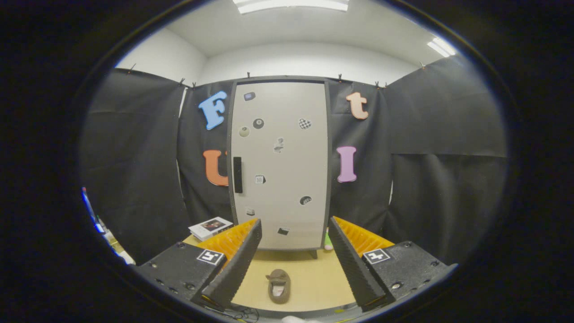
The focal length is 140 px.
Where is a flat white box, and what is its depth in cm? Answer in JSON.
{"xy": [211, 228], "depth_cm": 70.3}
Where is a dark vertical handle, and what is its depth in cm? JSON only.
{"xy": [237, 174], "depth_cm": 54.6}
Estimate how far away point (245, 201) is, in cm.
55.9
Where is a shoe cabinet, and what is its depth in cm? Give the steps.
Location: (280, 163)
Edge pixels: (227, 163), (328, 163)
Apparent span = 328 - 227 = 101 px
Physical span ≈ 40.4 cm
Distance = focal length · physical span / apparent span = 140 · 40.4 / 101 = 56.0 cm
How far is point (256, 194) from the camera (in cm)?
55.8
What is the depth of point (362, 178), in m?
1.08
